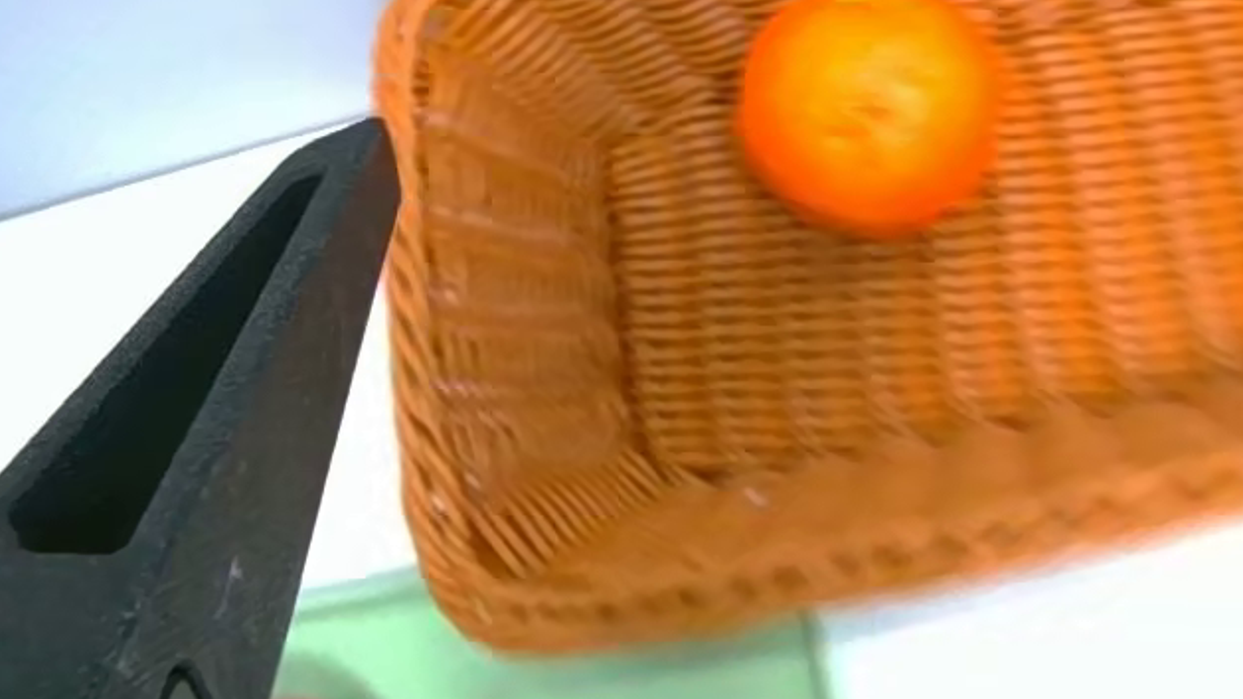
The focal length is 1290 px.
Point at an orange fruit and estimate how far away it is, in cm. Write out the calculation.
Location: (872, 64)
Endpoints: (742, 84), (993, 126)
Size in pixels = sqrt((993 - 742)^2 + (126 - 84)^2) = 254 px
True size ≈ 6.6 cm
Depth = focal length * true size / size in pixels = 1290 * 6.6 / 254 = 33.5 cm
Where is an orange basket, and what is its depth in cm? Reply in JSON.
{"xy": [749, 415], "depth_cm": 38.0}
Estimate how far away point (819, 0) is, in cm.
33.3
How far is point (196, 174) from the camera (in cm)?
47.1
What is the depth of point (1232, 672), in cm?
34.2
